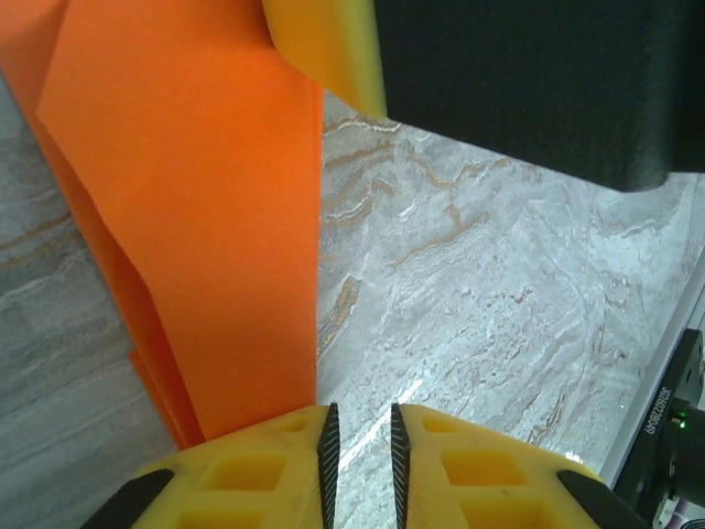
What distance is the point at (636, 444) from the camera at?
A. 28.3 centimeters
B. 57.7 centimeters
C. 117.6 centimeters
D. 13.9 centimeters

A.

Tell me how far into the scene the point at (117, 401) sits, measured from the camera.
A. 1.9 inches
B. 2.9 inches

B.

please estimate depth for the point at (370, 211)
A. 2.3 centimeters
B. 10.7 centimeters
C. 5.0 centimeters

B.

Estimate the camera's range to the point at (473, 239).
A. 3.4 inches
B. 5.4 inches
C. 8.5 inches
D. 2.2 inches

B.

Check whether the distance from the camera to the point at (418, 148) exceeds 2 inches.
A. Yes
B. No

A.

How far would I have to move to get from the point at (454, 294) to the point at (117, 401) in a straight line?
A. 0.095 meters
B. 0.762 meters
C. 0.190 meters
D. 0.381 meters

A.

